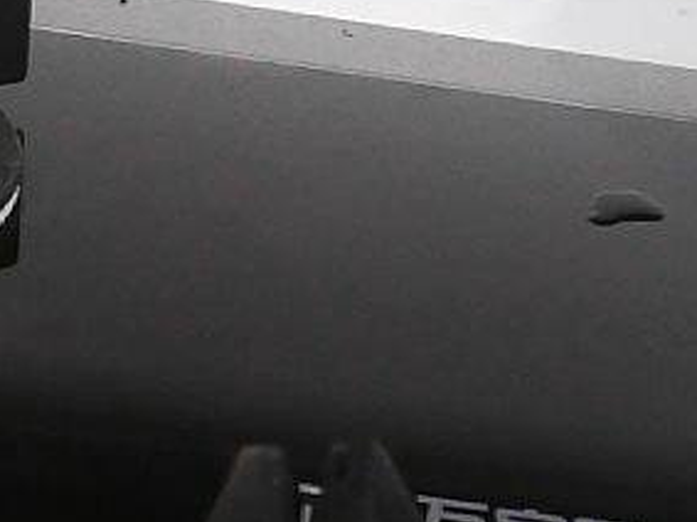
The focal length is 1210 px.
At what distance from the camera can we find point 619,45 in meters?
0.57

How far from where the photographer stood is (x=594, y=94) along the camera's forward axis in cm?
51.5

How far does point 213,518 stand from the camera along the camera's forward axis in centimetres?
9.8

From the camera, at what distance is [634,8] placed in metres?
0.56

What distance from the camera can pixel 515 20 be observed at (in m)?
0.56

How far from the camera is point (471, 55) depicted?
539mm
